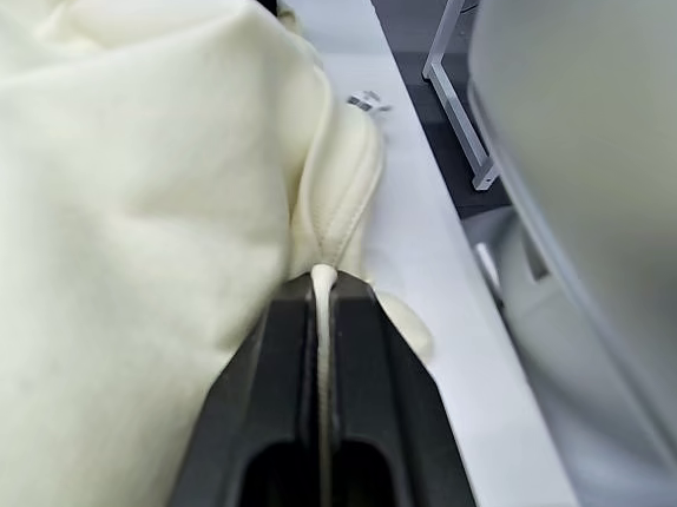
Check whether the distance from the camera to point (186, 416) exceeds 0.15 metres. No
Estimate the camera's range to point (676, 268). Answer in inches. 2.4 inches
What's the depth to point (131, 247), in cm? 7.3 centimetres
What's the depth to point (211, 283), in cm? 7.6 centimetres
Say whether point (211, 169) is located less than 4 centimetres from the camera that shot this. No
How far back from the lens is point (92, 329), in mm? 61 millimetres
